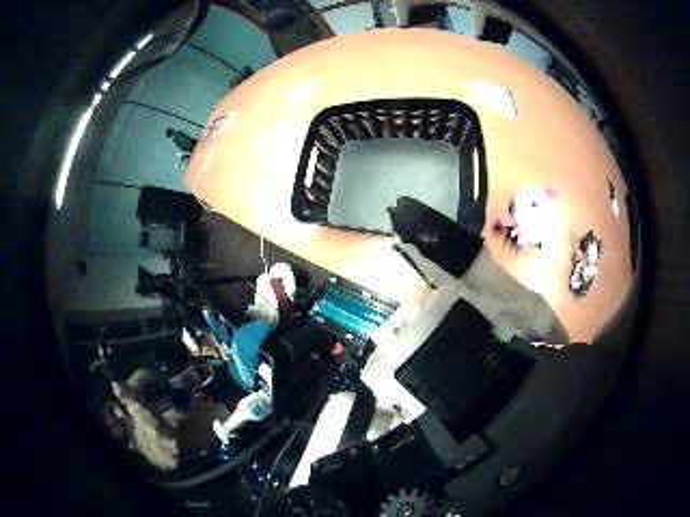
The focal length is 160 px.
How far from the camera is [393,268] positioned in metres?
0.375

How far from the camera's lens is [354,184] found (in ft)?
1.362

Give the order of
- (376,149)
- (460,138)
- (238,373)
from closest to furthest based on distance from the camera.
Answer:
(460,138), (376,149), (238,373)

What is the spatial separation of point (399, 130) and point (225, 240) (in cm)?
266.2

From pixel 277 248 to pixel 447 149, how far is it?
1635mm

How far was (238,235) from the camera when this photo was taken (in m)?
1.989

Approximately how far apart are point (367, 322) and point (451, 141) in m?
0.531

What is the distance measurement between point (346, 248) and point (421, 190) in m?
0.238

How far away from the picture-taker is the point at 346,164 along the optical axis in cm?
42.6

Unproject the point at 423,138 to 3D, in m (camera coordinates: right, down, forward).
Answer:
(0.210, -0.296, 0.334)

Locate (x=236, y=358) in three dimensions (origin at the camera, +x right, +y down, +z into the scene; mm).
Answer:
(-381, 379, 451)

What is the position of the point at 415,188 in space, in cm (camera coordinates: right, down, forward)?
(17.4, -15.6, 35.1)

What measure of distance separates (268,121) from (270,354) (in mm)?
985

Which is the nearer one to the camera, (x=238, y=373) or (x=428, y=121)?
(x=428, y=121)

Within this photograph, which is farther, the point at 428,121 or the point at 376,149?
the point at 376,149

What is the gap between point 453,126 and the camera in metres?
0.249

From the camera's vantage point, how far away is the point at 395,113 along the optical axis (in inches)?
10.92

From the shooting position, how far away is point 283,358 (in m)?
0.481

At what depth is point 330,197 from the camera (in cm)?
44.4

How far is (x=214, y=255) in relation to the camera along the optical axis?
91.61 inches

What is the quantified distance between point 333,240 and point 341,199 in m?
0.115

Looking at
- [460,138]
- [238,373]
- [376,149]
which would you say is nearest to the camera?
[460,138]

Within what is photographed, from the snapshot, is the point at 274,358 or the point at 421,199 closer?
the point at 421,199
